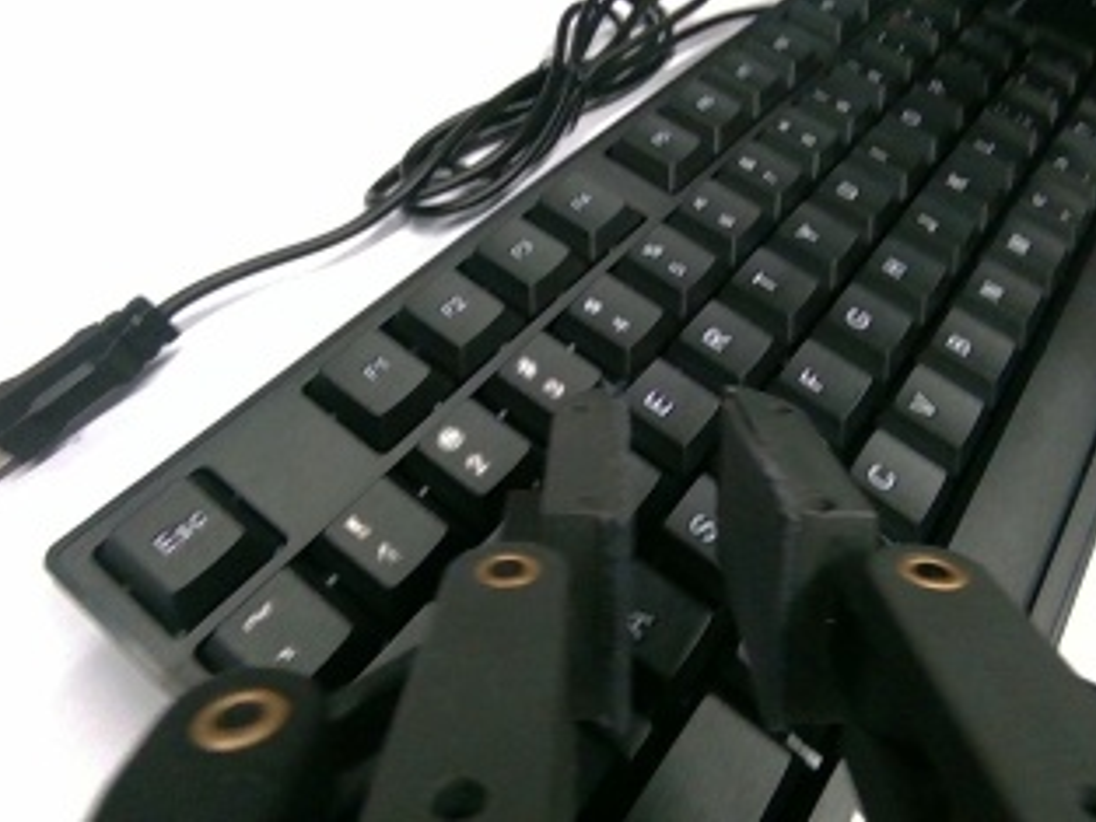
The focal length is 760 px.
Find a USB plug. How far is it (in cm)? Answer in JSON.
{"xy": [50, 397], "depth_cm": 13.1}
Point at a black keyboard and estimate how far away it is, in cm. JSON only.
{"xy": [877, 229], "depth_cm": 16.8}
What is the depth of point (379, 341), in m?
0.13
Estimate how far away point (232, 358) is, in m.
0.15
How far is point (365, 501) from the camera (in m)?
0.11
